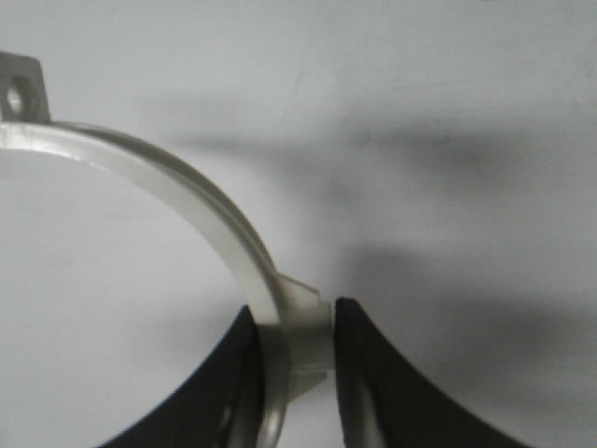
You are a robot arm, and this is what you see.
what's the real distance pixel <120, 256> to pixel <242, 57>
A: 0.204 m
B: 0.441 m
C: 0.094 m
C
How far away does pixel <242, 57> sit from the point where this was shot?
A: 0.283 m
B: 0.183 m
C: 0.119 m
B
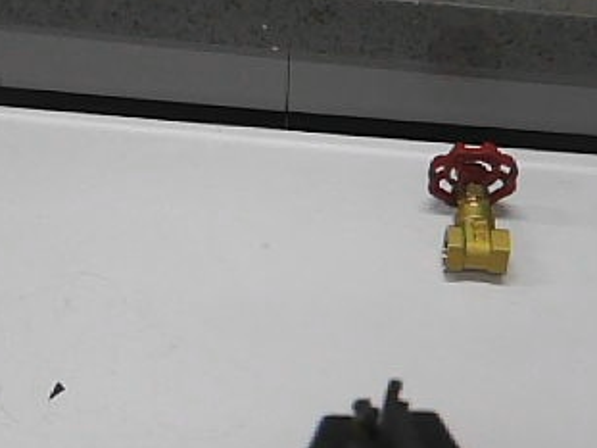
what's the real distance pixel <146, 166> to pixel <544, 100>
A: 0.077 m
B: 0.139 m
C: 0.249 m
C
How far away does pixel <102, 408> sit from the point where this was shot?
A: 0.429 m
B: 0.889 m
A
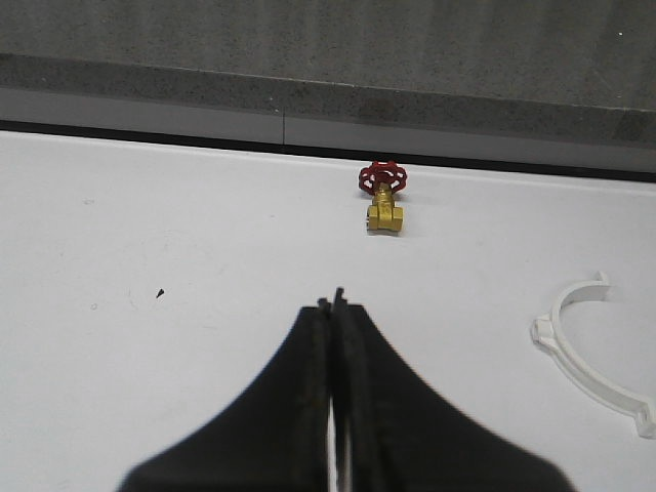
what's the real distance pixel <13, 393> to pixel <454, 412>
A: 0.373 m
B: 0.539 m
A
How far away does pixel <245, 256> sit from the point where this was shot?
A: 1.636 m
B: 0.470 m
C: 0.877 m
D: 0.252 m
B
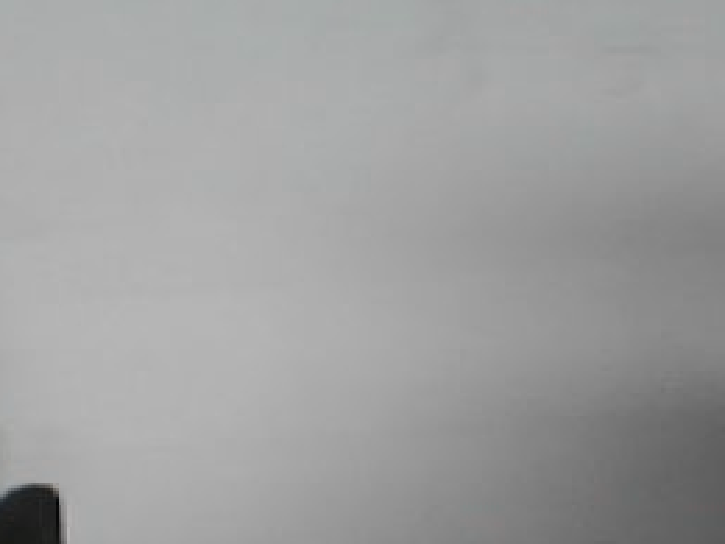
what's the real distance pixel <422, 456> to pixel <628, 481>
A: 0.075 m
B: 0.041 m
B
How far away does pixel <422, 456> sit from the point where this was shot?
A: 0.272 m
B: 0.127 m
A
